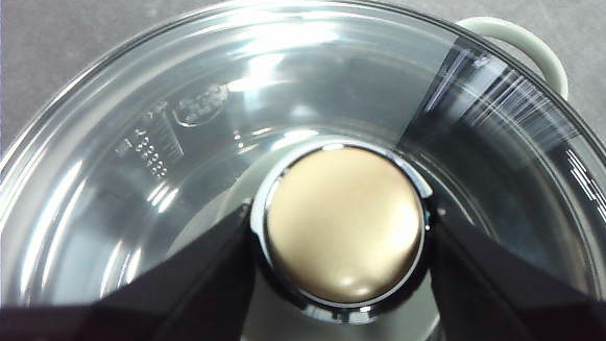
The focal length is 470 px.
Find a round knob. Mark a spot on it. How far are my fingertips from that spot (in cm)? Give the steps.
Where the fingertips would meet: pixel (341, 214), depth ≈ 13.3 cm
Round knob: pixel (344, 216), depth ≈ 10.5 cm
Forward = object depth - fingertip depth = 10.5 - 13.3 = -2.8 cm
Right of the fingertips ≈ 0.1 cm
Down from the fingertips ≈ -0.5 cm
Total distance = sqrt(forward^2 + right^2 + down^2) = sqrt((-2.8)^2 + 0.1^2 + (-0.5)^2) = 2.8 cm
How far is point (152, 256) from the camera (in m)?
0.193
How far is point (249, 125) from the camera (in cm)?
21.3
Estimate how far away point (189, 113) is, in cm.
20.2
